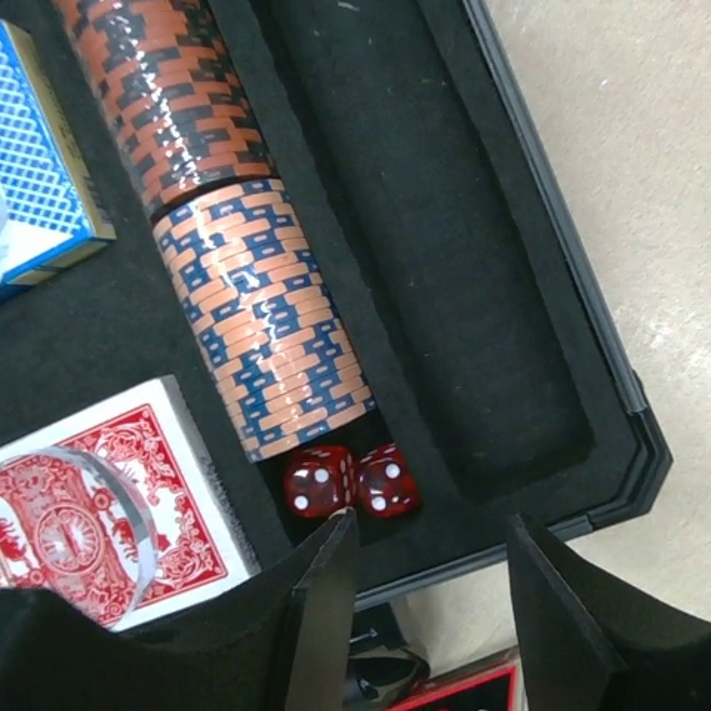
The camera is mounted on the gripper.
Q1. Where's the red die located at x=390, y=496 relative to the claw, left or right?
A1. Going by the photo, left.

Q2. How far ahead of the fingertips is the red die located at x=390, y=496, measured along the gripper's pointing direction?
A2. Around 2.9 centimetres to go.

